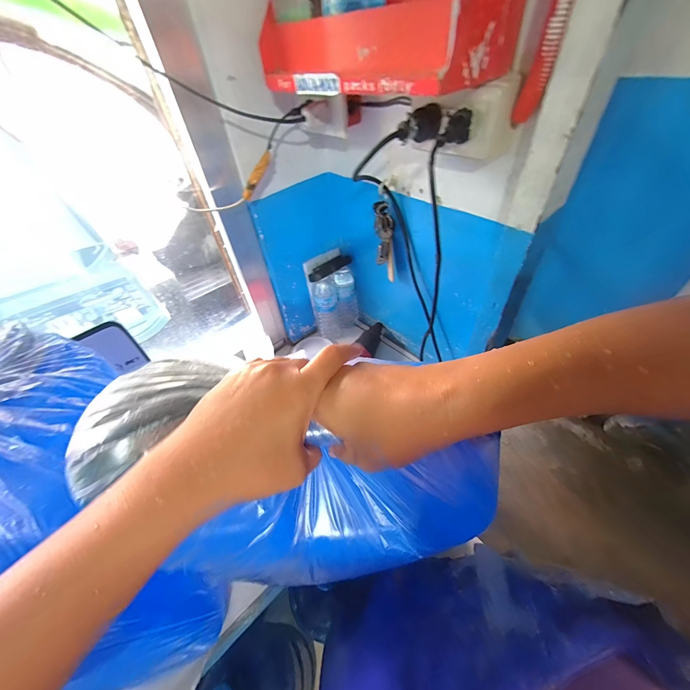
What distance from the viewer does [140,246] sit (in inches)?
20.03

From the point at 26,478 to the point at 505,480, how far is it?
4.738ft

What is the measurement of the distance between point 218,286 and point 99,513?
548 mm

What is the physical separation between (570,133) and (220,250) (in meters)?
0.554

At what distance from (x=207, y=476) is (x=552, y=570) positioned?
324 mm

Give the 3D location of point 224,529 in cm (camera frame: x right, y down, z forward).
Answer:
(-8.5, 13.0, 21.6)

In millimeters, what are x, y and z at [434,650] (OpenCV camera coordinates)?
(63, 215, 216)

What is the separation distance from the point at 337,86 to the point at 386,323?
52.2 cm

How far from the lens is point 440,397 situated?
177mm

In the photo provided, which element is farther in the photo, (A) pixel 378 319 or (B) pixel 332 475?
(A) pixel 378 319

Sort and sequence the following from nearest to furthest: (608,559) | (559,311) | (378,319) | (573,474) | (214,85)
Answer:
(214,85) < (378,319) < (608,559) < (573,474) < (559,311)

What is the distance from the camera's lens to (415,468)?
225 mm

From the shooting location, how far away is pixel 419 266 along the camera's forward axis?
0.596m

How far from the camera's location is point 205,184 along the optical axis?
512mm

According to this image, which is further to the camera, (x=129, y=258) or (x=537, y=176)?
(x=129, y=258)

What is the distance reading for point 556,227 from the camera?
1.524 m

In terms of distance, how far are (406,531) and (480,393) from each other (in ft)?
0.486

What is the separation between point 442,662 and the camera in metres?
0.206

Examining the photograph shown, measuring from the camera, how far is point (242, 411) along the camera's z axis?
7.32 inches

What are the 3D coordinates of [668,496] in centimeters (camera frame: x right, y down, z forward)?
(122.6, 57.6, 116.0)

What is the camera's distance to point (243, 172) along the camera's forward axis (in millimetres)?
544

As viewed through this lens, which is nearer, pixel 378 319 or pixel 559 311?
pixel 378 319

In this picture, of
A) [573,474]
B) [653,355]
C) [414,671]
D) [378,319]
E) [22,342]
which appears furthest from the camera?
[573,474]
